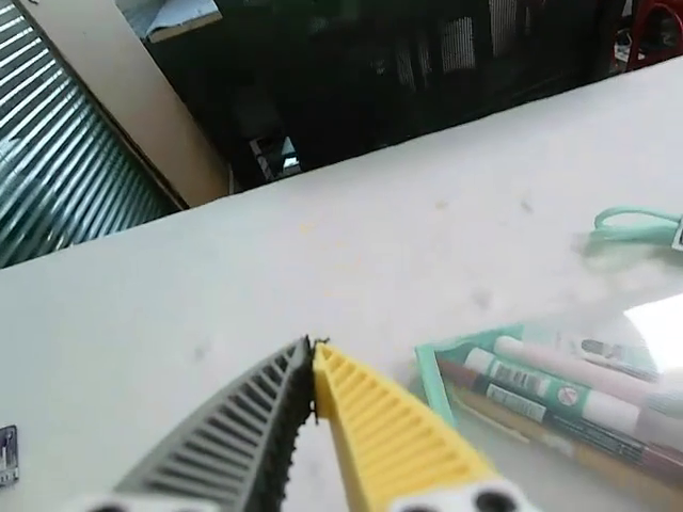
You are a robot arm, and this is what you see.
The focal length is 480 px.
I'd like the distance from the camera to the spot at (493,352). 261 millimeters
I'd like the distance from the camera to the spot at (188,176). 1126 millimeters
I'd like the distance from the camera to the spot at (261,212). 464 millimeters
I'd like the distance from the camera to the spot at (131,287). 434 millimeters
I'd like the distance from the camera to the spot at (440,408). 250 millimeters
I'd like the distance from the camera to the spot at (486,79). 601 millimeters
